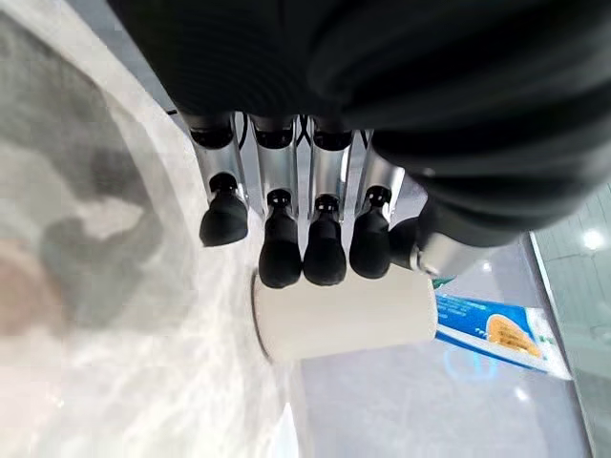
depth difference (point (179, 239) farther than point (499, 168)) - 90 millimetres.
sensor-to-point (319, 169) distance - 128 millimetres.
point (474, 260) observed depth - 99 millimetres.
